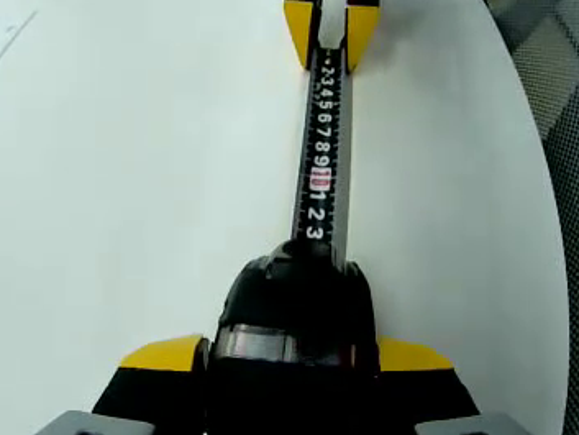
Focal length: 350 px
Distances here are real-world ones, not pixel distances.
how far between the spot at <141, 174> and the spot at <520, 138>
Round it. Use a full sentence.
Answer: The real-world distance between the spot at <141, 174> and the spot at <520, 138> is approximately 25cm.
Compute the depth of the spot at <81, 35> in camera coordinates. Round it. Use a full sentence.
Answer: The z-distance from the camera to the spot at <81, 35> is 29cm.
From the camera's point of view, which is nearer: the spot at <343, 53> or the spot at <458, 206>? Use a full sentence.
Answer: Comparing the spot at <343, 53> and the spot at <458, 206>, the smaller distance from the camera belongs to the spot at <458, 206>.
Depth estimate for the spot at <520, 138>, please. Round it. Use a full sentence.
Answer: The distance between the lens and the spot at <520, 138> is 20cm.
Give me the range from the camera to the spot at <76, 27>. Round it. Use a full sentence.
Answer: The camera is separated from the spot at <76, 27> by 30cm.
